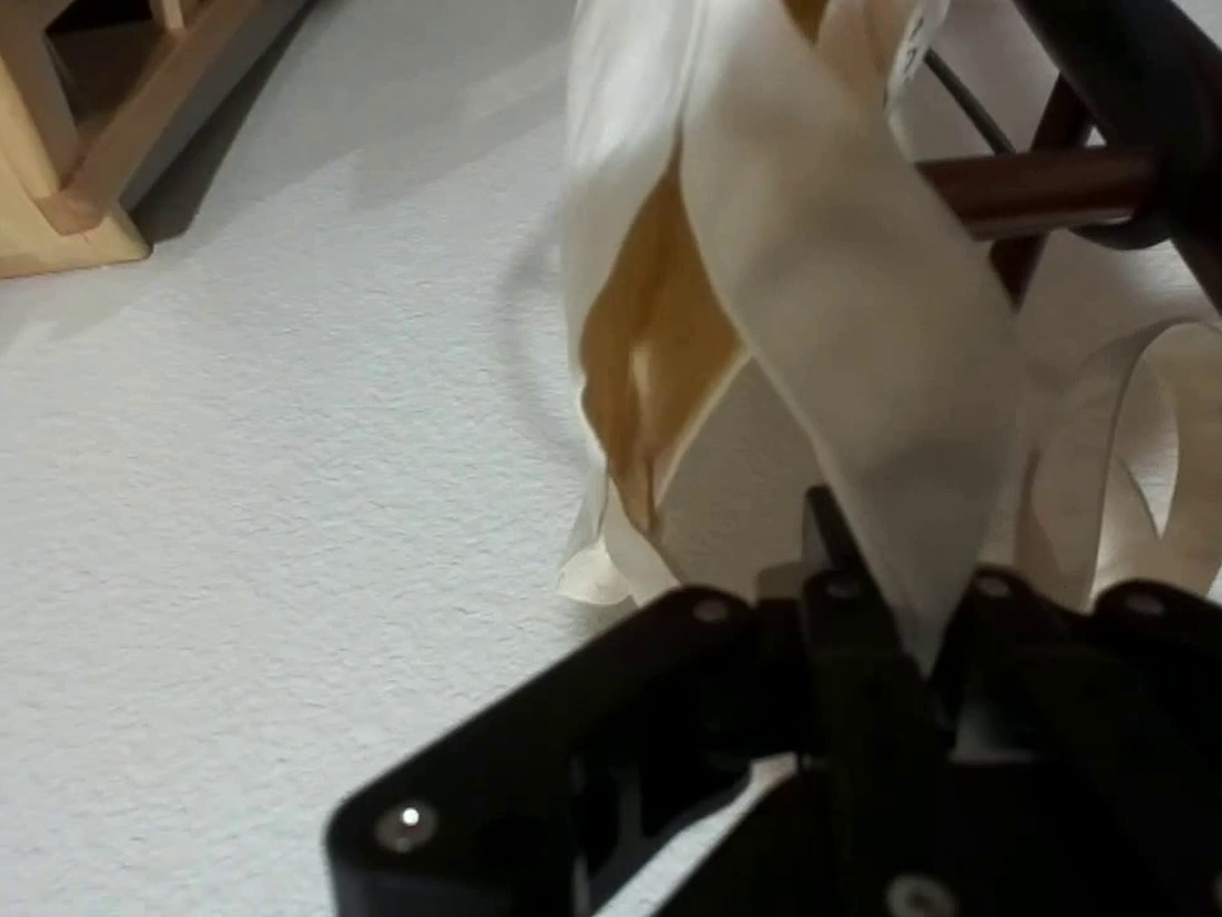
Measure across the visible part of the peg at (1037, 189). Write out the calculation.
Real size: about 1.9 cm
Endpoints: (1034, 150), (1042, 233)
Size in pixels = sqrt((1042 - 1034)^2 + (233 - 150)^2) = 83 px
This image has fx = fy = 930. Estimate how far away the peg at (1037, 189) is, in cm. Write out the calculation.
Distance from the camera = focal length * real size / size in pixels = 930 * 1.9 / 83 = 21.3 cm
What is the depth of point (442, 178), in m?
0.80
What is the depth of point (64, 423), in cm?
62.6
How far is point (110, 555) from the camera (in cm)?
53.1
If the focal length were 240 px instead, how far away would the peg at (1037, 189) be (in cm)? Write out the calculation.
Distance from the camera = focal length * real size / size in pixels = 240 * 1.9 / 83 = 5.5 cm
